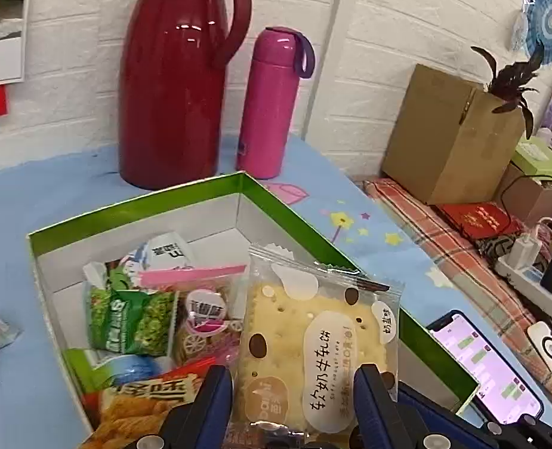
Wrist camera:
The direct distance between the box at (149, 209) and the surface at (467, 85) works out to 557 mm.
The direct distance between the surface at (212, 391) and the cracker pack at (312, 346) works out to 43 mm.
The direct distance between the surface at (352, 117) and the surface at (6, 130) works out to 588 mm.
